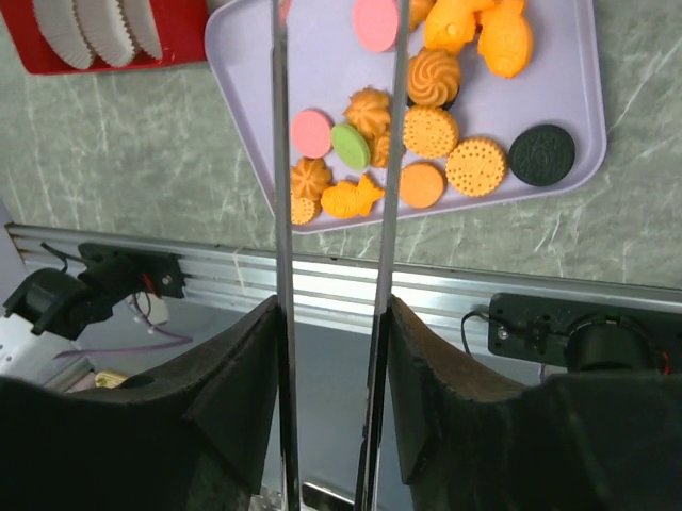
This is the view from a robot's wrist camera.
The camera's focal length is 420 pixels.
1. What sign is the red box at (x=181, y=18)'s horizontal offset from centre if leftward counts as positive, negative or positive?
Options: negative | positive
positive
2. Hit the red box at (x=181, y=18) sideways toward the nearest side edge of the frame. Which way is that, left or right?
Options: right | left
left
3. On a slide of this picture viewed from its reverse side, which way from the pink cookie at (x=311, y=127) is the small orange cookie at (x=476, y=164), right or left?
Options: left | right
left
